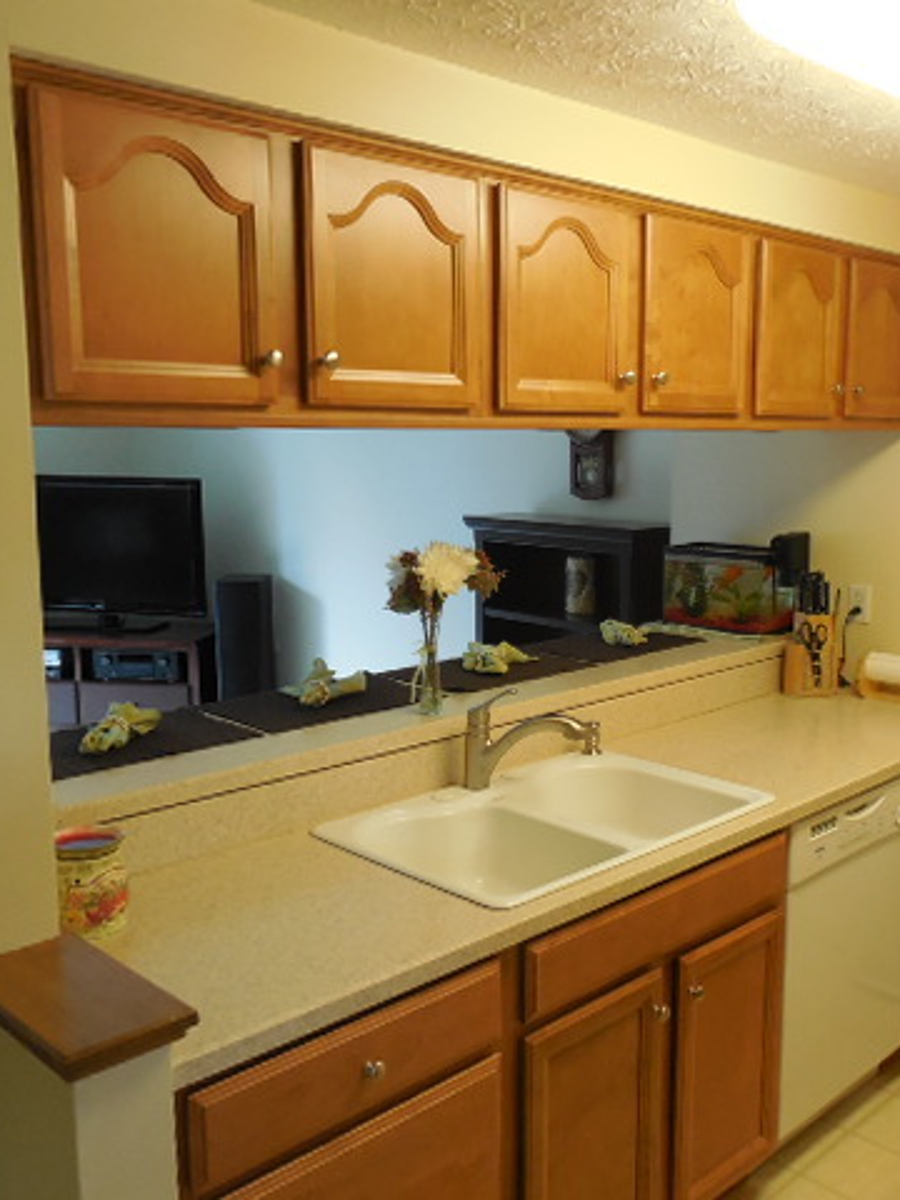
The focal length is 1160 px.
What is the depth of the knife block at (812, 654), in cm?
358.6
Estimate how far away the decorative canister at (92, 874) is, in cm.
181.0
